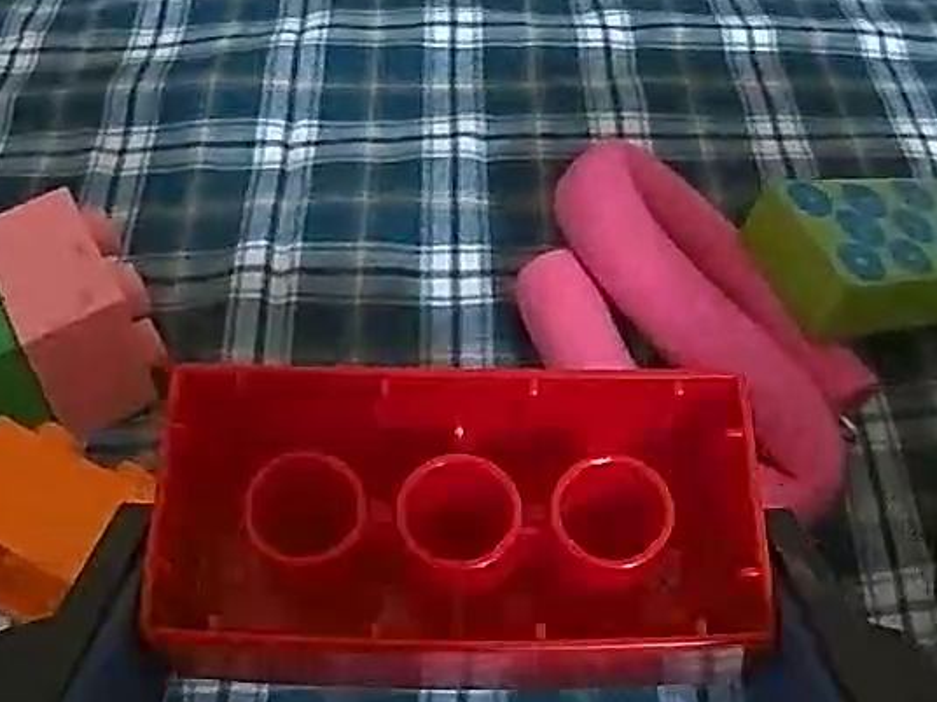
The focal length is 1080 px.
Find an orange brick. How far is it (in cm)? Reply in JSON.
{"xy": [25, 505], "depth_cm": 14.5}
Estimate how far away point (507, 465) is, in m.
0.114
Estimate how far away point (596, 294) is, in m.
0.195
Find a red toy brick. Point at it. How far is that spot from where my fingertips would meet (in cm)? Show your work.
Where the fingertips would meet: pixel (450, 524), depth: about 13.1 cm
Red toy brick: pixel (345, 521), depth: about 11.0 cm
Forward = object depth - fingertip depth = 11.0 - 13.1 = -2.1 cm
Right of the fingertips: about -1.1 cm
Down from the fingertips: about -0.6 cm
Distance = sqrt(forward^2 + right^2 + down^2) = sqrt((-2.1)^2 + (-1.1)^2 + (-0.6)^2) = 2.4 cm
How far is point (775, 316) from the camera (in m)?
0.189
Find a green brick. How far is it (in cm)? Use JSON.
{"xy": [860, 252], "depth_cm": 18.6}
